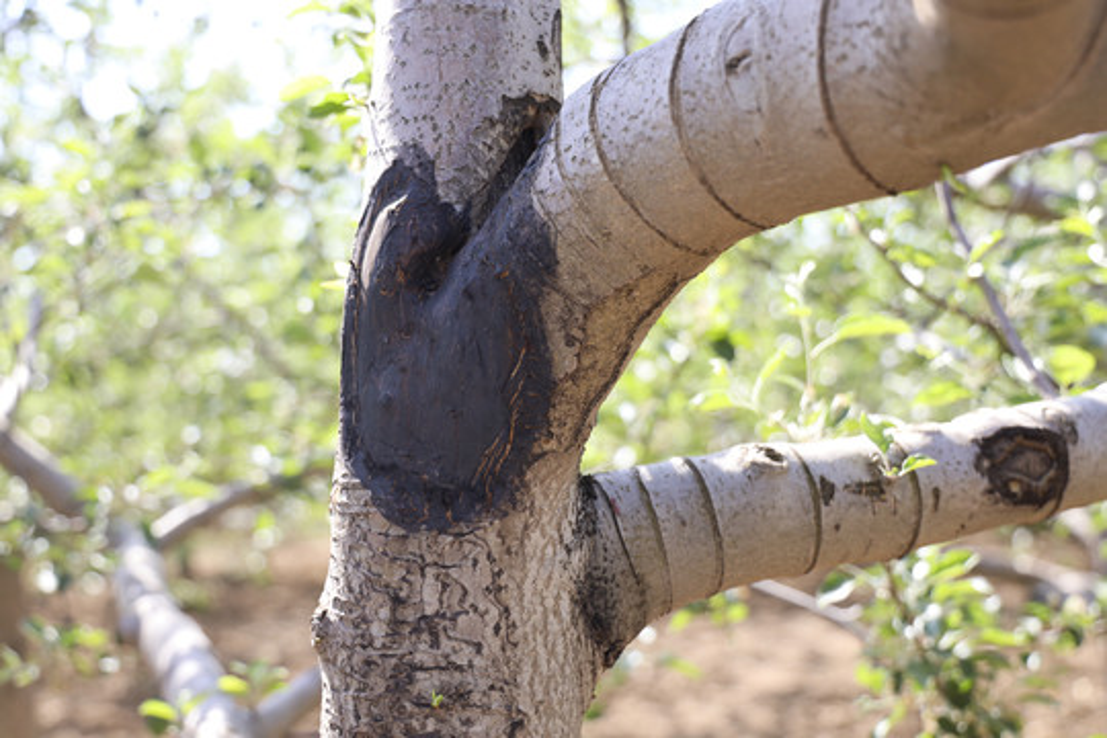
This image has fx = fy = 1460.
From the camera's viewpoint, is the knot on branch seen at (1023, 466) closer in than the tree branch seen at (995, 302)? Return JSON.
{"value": true}
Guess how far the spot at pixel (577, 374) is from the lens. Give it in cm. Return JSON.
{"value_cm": 58}
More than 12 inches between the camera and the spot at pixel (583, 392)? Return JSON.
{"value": true}
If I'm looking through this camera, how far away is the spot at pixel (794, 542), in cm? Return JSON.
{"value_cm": 63}
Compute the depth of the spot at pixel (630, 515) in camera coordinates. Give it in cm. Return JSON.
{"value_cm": 63}
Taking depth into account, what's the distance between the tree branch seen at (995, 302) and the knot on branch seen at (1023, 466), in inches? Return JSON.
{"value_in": 8}
